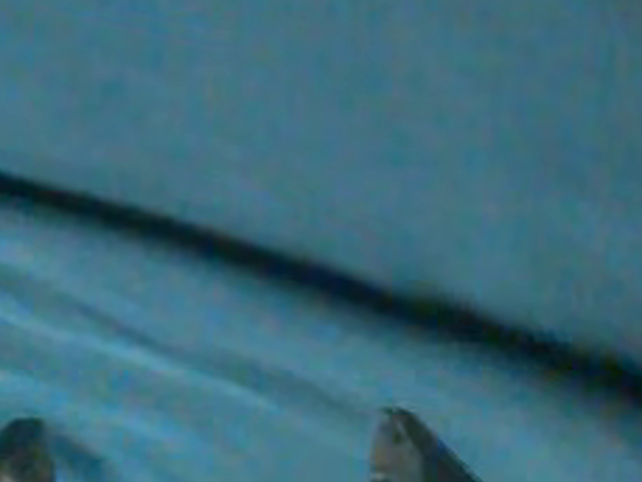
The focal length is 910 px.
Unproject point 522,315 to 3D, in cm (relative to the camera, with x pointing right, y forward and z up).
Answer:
(4.6, 22.3, -1.7)

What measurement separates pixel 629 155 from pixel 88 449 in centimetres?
16.2

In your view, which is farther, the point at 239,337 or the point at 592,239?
the point at 239,337

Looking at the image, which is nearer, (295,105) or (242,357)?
(295,105)

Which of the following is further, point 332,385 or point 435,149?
point 332,385

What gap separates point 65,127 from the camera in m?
0.231

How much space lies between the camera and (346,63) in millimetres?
213

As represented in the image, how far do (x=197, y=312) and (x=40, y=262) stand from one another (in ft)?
0.152

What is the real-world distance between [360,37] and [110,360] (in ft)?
0.362

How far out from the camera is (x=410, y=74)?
0.211m

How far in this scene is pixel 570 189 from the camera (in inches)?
8.37

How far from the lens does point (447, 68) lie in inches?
8.25

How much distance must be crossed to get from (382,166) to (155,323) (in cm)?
7.4

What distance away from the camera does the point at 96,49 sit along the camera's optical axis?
0.734 feet

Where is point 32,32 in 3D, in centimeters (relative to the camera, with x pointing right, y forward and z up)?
(-7.5, 22.5, 5.4)

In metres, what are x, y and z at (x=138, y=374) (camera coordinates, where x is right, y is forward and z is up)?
(-0.050, 0.247, -0.036)

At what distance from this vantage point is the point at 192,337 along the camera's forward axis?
0.241 metres

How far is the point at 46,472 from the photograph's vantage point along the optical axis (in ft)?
0.297

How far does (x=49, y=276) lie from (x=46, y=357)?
0.024 meters

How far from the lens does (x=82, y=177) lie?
0.234 meters

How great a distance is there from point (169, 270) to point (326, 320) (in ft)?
0.140
